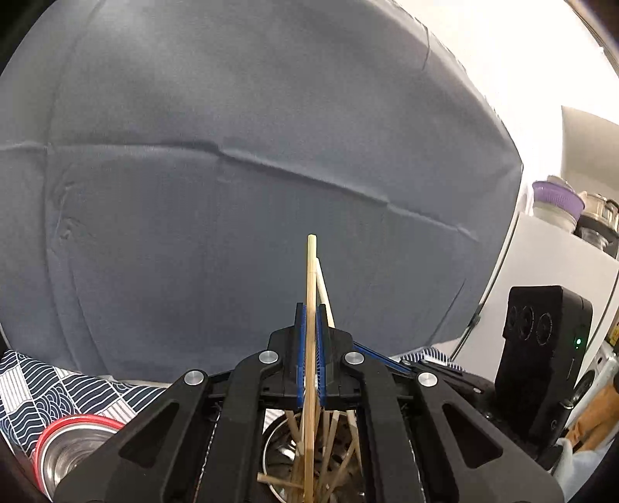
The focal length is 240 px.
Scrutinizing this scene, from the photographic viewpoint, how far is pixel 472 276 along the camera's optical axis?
50.8 cm

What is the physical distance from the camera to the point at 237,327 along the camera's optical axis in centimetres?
26.9

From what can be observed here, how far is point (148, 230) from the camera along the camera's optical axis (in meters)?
0.184

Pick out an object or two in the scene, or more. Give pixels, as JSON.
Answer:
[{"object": "round steel utensil holder", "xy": [279, 456]}, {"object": "blue-and-white patterned tablecloth", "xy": [42, 382]}]

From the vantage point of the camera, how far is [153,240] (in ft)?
0.623

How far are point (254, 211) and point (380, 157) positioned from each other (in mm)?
159

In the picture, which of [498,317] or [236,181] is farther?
[498,317]

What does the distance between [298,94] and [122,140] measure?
16.9 centimetres

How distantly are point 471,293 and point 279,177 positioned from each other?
61.8 cm

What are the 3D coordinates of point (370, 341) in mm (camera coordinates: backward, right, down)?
(-406, 115, 165)

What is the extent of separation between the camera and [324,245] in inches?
10.72

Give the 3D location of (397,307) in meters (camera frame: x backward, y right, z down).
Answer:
(-0.395, 0.159, 0.098)

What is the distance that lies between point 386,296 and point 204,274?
0.273 m

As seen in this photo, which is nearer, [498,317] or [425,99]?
[425,99]

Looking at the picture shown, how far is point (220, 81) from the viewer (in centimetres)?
15.8

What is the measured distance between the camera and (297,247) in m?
0.259

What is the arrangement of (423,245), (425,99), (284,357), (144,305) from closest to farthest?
(284,357) < (144,305) < (425,99) < (423,245)

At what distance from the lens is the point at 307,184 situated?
234 mm
